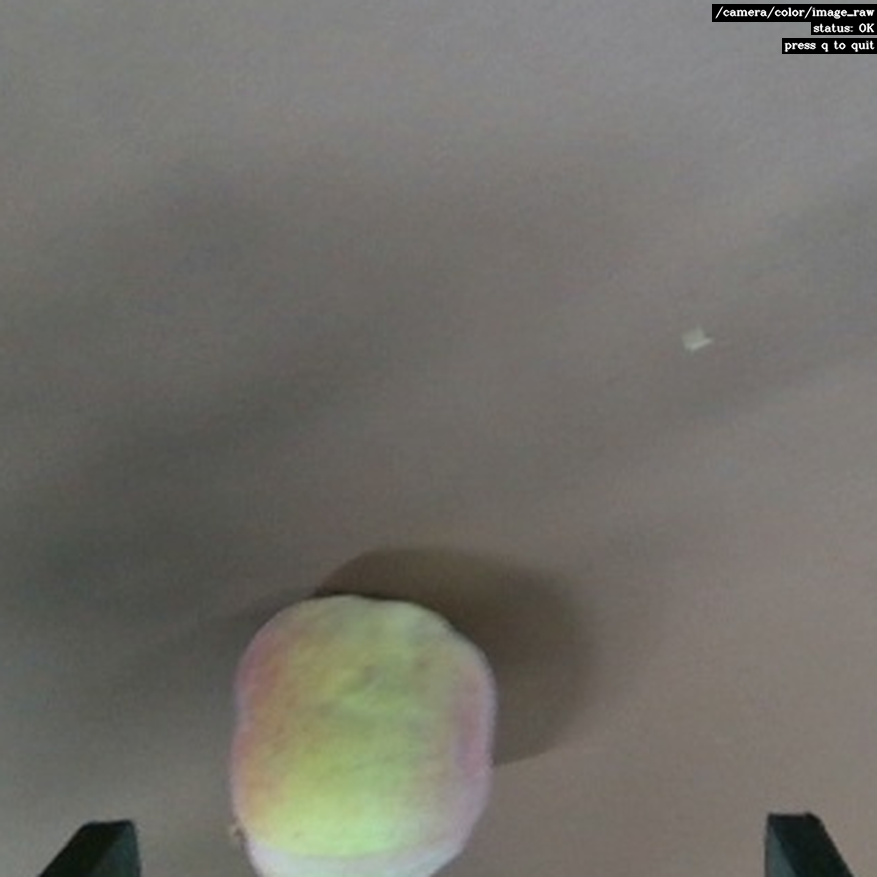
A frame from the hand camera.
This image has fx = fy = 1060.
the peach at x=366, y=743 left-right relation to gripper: left
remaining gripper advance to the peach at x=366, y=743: 10 cm
